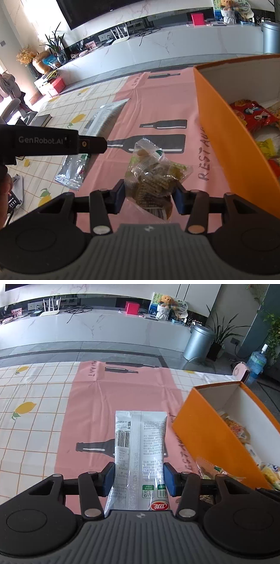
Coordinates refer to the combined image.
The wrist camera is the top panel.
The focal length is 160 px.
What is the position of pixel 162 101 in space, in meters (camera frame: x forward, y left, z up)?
(0.375, -0.053, 0.092)

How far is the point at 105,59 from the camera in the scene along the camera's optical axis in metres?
1.676

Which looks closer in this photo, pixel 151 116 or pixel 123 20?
pixel 151 116

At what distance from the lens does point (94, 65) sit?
1.761 m

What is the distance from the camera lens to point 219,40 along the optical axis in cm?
121.4

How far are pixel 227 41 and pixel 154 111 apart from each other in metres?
1.462

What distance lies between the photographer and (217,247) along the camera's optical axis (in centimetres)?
4.2

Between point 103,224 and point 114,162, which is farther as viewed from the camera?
point 114,162

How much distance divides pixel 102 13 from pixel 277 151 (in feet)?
6.393

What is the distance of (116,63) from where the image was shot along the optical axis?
1.692 m

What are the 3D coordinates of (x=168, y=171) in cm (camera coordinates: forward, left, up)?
(12.2, -2.2, -2.4)

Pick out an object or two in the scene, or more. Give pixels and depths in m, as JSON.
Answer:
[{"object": "orange box", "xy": [226, 133], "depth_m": 0.167}]

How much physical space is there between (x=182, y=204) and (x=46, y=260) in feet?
0.271

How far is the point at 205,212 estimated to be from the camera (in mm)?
68

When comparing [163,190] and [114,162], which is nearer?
[163,190]

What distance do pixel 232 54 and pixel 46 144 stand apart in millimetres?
1716

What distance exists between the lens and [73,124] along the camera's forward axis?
45.4cm

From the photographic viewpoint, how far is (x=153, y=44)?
4.719 ft
